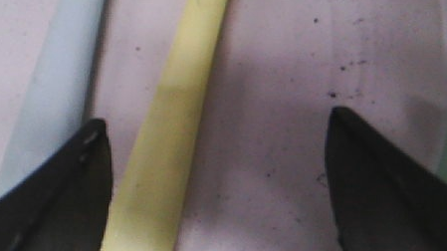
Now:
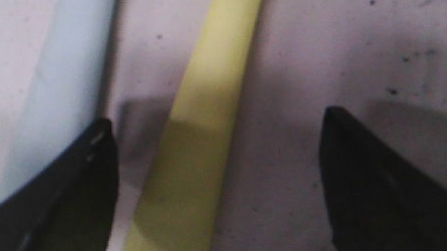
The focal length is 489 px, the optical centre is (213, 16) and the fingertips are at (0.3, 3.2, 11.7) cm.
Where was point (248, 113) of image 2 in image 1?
[212, 113]
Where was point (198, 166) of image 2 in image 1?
[170, 158]
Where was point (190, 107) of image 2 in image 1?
[163, 109]
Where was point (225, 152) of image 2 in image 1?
[192, 146]
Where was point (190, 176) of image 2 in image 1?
[163, 167]
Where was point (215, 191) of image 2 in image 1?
[184, 180]
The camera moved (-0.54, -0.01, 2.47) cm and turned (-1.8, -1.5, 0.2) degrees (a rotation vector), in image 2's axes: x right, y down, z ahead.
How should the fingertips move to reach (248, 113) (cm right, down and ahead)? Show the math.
Same point in image 1: (212, 113)
Lens distortion: small
Corrected for the turn = (212, 113) rotated by (1.8, 1.5, -0.2) degrees = (225, 97)
Parallax in x = 225 - 248 = -23 px
Pixels from centre = 225 - 213 = 12 px
Depth = (focal length * move right - pixels from centre * move ahead) / parallax = (489 * (-0.54) - 12 * 2.47) / (-23) = (-264.06 - 29.64) / (-23) = -293.7 / (-23) = 12.8 cm
Right of the camera = (x - centre x) * depth / focal length = (248 - 213) * 12.8 / 489 = 0.9 cm
Down from the camera = (y - centre y) * depth / focal length = (113 - 16) * 12.8 / 489 = 2.5 cm
From the fingertips = (right, down, depth) - fingertips = (0.9, 2.5, 12.8) - (0.3, 3.2, 11.7) = (0.6, -0.7, 1.1) cm
Is that point where the fingertips would close? maybe
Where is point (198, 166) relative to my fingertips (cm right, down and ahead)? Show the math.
Same point in image 1: (170, 158)
Lens distortion: small
Corrected for the turn = (170, 158) rotated by (1.8, 1.5, -0.2) degrees = (184, 141)
Parallax in y = 141 - 166 = -25 px
Pixels from centre = 141 - 16 = 125 px
Depth = (focal length * move down - pixels from centre * move ahead) / parallax = (489 * (-0.01) - 125 * 2.47) / (-25) = (-4.89 - 308.75) / (-25) = -313.64 / (-25) = 12.5 cm
Right of the camera = (x - centre x) * depth / focal length = (198 - 213) * 12.5 / 489 = -0.4 cm
Down from the camera = (y - centre y) * depth / focal length = (166 - 16) * 12.5 / 489 = 3.8 cm
From the fingertips = (right, down, depth) - fingertips = (-0.4, 3.8, 12.5) - (0.3, 3.2, 11.7) = (-0.7, 0.6, 0.8) cm
Is that point where the fingertips would close? maybe
